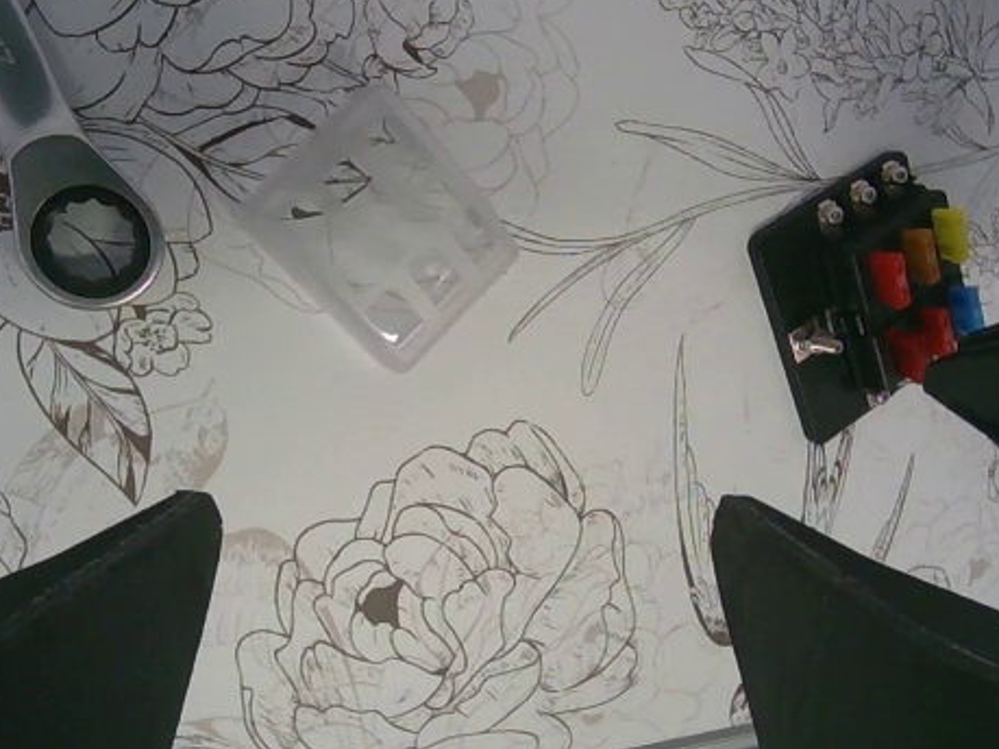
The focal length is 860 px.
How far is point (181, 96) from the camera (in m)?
0.209
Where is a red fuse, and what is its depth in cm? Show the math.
Location: (886, 264)
Edges: (884, 251), (895, 307)
Size in pixels = √((895 − 884)² + (307 − 251)²) = 57 px
Physical size ≈ 1.9 cm
Depth = focal length × physical size / size in pixels = 860 × 1.9 / 57 = 28.7 cm
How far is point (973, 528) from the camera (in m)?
0.371
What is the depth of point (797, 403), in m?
0.310
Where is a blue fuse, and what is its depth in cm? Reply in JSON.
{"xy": [963, 297], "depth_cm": 29.3}
